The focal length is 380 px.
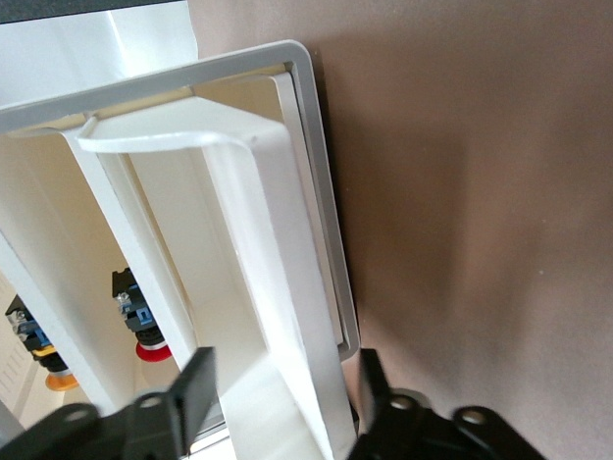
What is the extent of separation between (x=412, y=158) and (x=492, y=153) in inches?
2.11

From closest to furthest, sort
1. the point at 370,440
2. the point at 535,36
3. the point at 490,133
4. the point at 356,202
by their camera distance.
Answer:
the point at 370,440
the point at 535,36
the point at 490,133
the point at 356,202

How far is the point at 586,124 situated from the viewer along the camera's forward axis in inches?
4.51

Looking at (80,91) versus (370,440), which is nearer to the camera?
(370,440)

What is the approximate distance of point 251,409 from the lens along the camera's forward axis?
0.30 m

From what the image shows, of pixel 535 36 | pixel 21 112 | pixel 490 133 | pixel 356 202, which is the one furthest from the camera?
pixel 356 202

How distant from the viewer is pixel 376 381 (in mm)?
128

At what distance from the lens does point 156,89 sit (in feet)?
0.73

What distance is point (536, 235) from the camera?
5.64 inches

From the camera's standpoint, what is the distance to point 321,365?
173mm

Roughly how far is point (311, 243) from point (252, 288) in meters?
0.15

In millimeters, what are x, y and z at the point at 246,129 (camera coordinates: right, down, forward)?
(-21, -34, 131)

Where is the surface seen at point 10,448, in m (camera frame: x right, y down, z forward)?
(-0.074, 0.055, 0.094)

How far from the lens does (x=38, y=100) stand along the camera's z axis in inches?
8.03

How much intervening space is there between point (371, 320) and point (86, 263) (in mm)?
253

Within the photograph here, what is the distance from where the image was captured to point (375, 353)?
0.486ft

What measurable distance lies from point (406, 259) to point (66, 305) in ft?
0.78

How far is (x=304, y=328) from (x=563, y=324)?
10.2 centimetres

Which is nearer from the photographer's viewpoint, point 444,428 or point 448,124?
point 444,428

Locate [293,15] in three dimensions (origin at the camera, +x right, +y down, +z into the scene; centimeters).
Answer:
(-0.9, -15.6, 27.6)

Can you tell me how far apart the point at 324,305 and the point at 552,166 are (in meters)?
0.10

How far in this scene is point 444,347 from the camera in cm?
22.7

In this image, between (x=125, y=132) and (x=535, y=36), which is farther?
(x=125, y=132)
